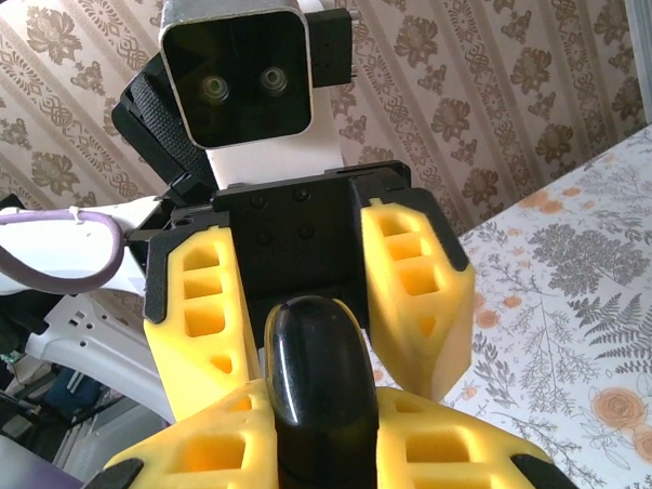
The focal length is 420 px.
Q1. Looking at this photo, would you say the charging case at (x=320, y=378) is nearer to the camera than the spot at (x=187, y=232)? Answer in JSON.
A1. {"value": true}

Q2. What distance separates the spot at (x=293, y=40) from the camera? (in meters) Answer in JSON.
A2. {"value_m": 0.123}

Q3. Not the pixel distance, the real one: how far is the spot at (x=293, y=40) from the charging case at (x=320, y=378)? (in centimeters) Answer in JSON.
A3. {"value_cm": 9.6}

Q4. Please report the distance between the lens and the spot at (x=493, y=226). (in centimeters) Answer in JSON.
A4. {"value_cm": 67.5}

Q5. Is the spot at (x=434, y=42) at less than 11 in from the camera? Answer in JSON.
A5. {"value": false}

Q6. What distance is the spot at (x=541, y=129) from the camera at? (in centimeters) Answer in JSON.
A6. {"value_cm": 71.5}

